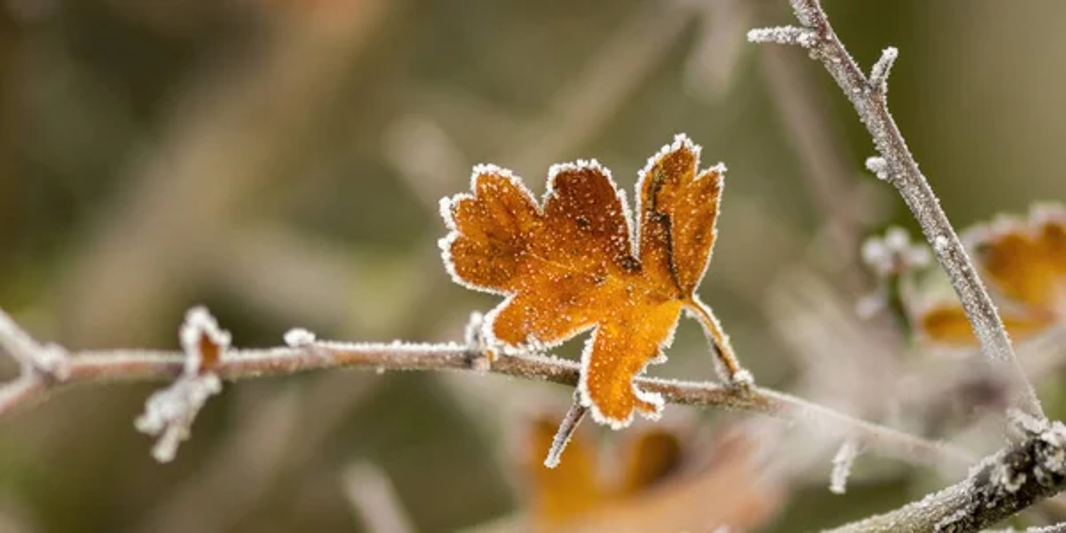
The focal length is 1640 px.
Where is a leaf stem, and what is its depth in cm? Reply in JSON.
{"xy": [720, 343], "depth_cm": 20.8}
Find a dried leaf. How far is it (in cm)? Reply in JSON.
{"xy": [590, 263], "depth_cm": 20.6}
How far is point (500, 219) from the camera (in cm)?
20.2
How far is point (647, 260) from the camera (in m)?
0.207
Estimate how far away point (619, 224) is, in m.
0.206
